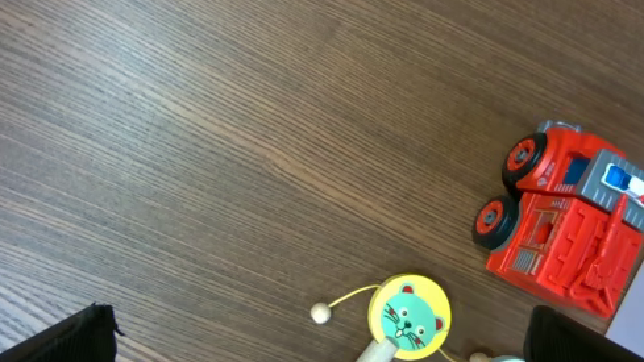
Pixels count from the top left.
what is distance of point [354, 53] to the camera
26.2 cm
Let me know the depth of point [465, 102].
27.0 cm
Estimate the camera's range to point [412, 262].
26.3 cm
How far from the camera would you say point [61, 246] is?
23.8 cm
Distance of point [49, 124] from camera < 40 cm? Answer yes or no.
yes
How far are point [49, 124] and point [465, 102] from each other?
24.7 cm
